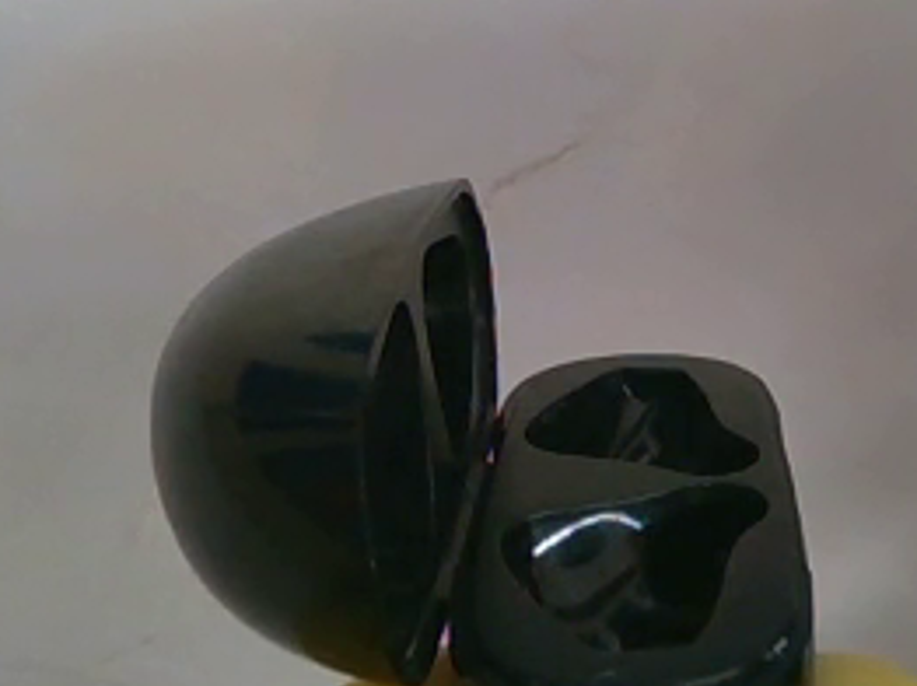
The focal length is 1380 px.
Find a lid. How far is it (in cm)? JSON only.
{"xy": [327, 372], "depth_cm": 7.8}
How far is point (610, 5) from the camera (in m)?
0.332
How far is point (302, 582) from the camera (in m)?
0.078
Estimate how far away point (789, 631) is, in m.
0.074
